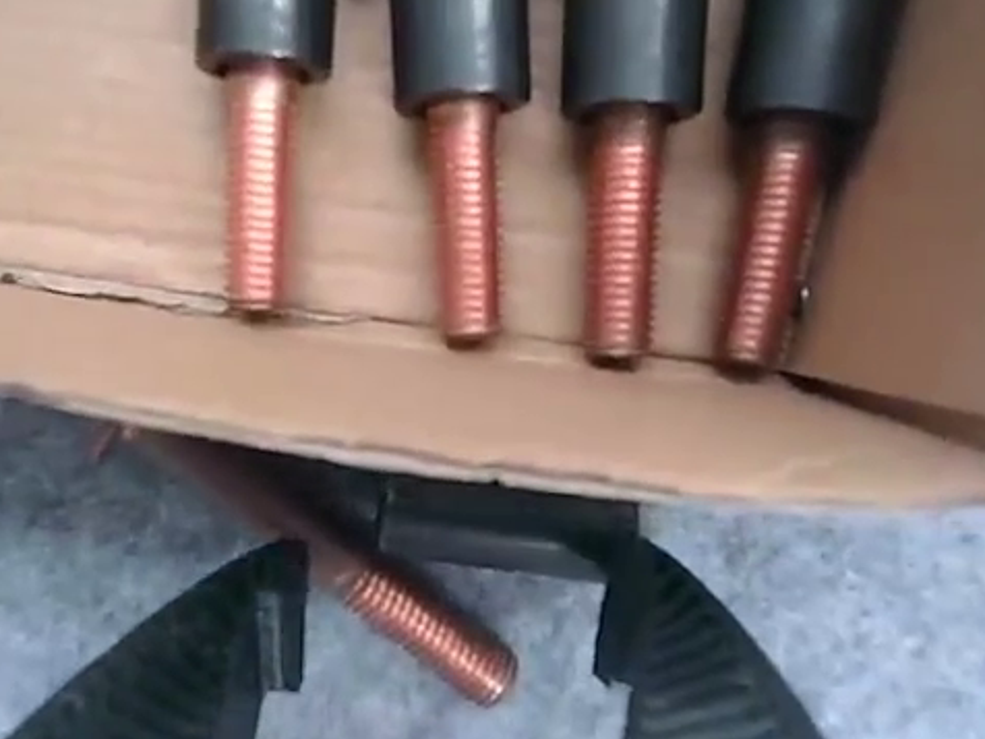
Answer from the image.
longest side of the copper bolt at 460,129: 30mm.
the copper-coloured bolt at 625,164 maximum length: 31mm.
